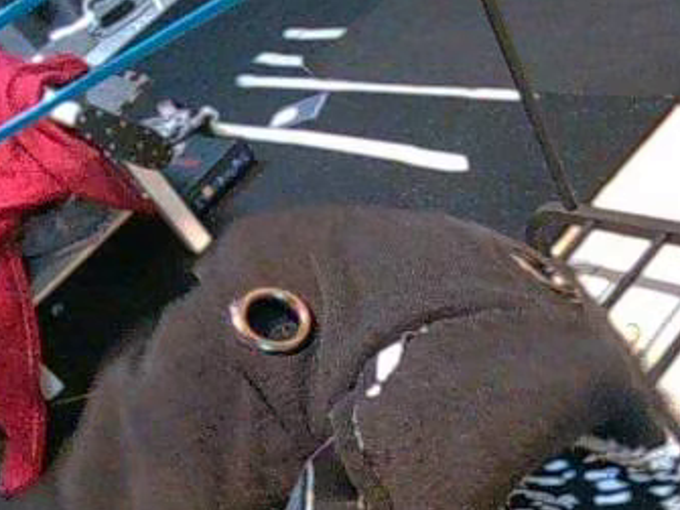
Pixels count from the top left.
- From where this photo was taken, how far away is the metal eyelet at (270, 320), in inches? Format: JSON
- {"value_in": 4.8}
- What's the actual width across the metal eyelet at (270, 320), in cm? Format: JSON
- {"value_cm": 1.2}
